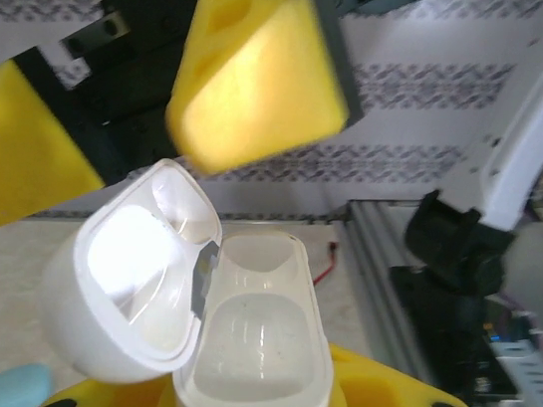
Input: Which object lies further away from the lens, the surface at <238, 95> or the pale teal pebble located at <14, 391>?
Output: The pale teal pebble located at <14, 391> is more distant.
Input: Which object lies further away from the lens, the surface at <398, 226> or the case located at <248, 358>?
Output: The surface at <398, 226> is more distant.
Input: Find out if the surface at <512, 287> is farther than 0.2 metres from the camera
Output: yes
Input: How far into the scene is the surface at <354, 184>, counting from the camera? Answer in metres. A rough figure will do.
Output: Roughly 0.72 metres.
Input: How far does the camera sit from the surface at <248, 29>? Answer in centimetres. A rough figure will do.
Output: 8 centimetres.
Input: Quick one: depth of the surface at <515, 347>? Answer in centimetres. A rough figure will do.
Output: Looks like 42 centimetres.
